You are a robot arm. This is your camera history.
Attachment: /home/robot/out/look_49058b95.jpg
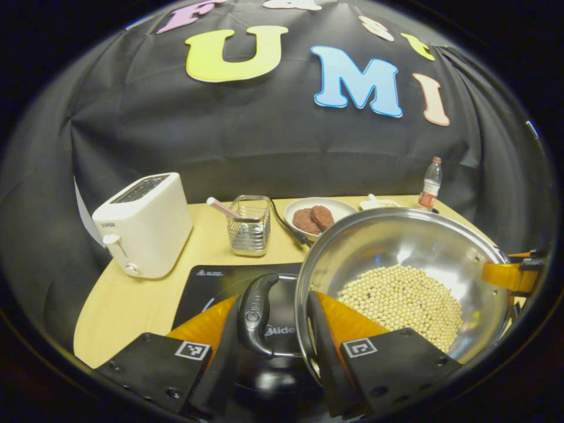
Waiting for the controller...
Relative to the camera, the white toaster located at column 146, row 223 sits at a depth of 27 cm.
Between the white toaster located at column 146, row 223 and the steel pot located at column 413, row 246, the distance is 44 cm.
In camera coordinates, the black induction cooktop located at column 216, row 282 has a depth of 26 cm.
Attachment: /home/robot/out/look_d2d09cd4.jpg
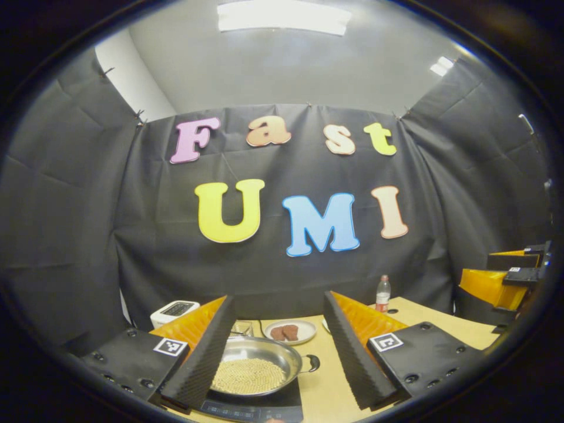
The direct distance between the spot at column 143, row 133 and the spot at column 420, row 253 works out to 203 cm.
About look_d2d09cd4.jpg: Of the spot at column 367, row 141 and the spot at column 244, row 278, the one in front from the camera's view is the spot at column 244, row 278.
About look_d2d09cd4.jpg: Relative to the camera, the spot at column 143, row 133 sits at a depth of 97 cm.
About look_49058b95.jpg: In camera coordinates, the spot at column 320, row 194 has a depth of 67 cm.
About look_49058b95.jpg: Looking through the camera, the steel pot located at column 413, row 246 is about 23 cm away.
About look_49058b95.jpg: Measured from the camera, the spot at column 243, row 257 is 40 cm away.
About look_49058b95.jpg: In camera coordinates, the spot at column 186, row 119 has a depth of 46 cm.
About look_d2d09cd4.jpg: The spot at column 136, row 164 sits 89 cm from the camera.
